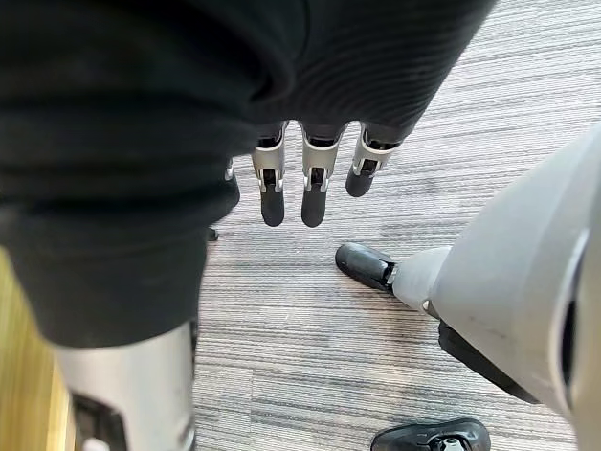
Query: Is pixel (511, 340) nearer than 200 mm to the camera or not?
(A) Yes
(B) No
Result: A
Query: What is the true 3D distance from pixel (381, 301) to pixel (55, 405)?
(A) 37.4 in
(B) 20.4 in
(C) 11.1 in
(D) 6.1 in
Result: B
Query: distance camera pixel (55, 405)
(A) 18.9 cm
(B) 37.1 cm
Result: B
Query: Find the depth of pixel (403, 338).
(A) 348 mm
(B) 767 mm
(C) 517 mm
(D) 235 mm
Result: C
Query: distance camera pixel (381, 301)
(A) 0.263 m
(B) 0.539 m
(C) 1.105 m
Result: B
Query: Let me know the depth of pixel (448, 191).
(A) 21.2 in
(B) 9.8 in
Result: A
